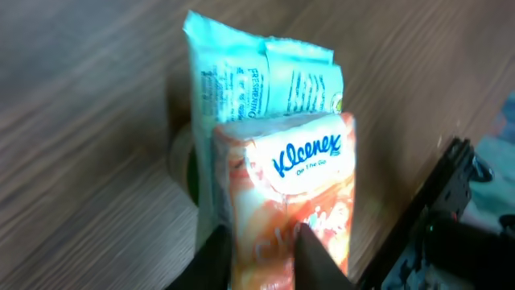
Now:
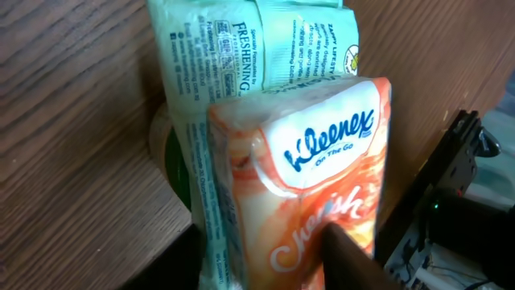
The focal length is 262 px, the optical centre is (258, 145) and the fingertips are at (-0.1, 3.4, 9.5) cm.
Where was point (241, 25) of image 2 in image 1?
[253, 70]
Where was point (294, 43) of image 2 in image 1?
[292, 86]
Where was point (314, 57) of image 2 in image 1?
[306, 98]
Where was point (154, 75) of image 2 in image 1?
[180, 101]
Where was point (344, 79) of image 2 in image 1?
[321, 112]
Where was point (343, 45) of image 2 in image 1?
[330, 91]
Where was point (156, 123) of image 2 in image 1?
[177, 143]
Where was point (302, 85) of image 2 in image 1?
[289, 114]
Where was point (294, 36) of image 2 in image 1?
[292, 81]
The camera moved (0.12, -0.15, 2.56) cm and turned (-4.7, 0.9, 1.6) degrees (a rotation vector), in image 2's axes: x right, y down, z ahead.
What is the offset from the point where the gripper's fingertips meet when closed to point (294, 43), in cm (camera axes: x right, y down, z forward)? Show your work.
Same point in image 1: (292, 86)
Lens distortion: small, but the point shifts too little to triangulate reliably
Depth ≈ 8.4 cm
Right of the camera = (x − centre x) × depth / focal length = (294 − 258) × 8.4 / 262 = 1.2 cm
Down from the camera = (y − centre y) × depth / focal length = (43 − 145) × 8.4 / 262 = -3.3 cm
Offset = (right, down, depth) − fingertips = (1.2, -3.3, 8.4) − (-0.1, 3.4, 9.5) = (1.3, -6.7, -1.1) cm
Is that point where the fingertips would close? no
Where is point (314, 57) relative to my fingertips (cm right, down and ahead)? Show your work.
Same point in image 1: (306, 98)
Lens distortion: small
Without the rotation = (306, 98) rotated by (4.7, -0.9, -1.6) degrees = (301, 74)
Disparity in y = 74 − 57 = 17 px
Pixels from centre = 74 − 145 = -71 px
Depth = (focal length × move down − pixels from centre × move ahead) / disparity = (262 × (-0.15) − (-71) × 2.56) / 17 = (-39.3 − (-181.76)) / 17 = 142.46 / 17 = 8.4 cm
Right of the camera = (x − centre x) × depth / focal length = (314 − 258) × 8.4 / 262 = 1.8 cm
Down from the camera = (y − centre y) × depth / focal length = (57 − 145) × 8.4 / 262 = -2.8 cm
Offset = (right, down, depth) − fingertips = (1.8, -2.8, 8.4) − (-0.1, 3.4, 9.5) = (1.9, -6.2, -1.1) cm
Is that point where the fingertips would close? no
